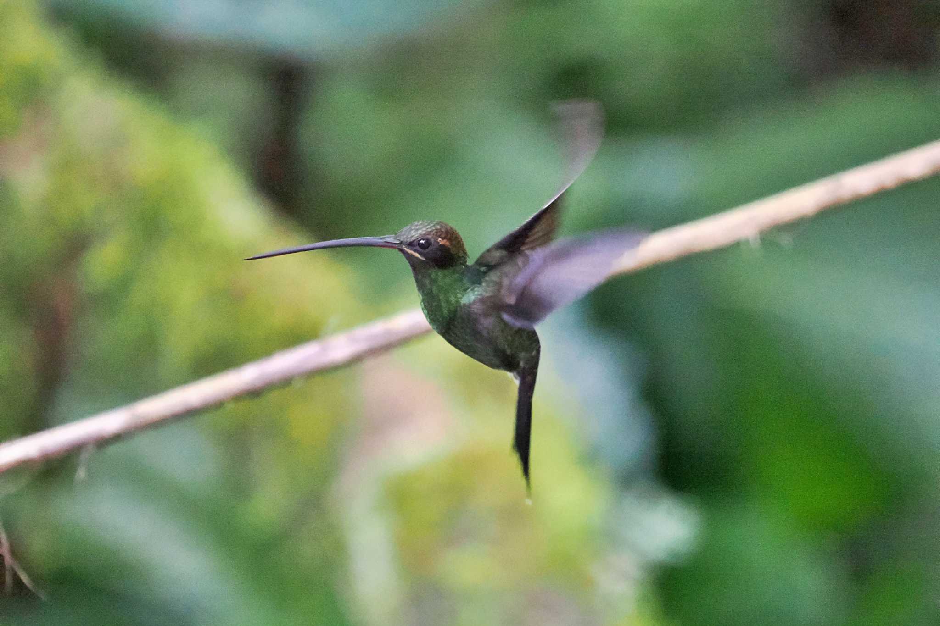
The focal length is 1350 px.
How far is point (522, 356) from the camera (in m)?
0.326
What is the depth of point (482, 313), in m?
0.304
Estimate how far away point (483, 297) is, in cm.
30.5
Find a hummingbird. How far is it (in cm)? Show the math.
Location: (507, 275)
Edges: (451, 342), (601, 114)
Size in the image = sqrt((601 - 451)^2 + (342 - 114)^2) = 273 px
Real size: about 6.1 cm
Distance = focal length * real size / size in the image = 1350 * 6.1 / 273 = 30.2 cm
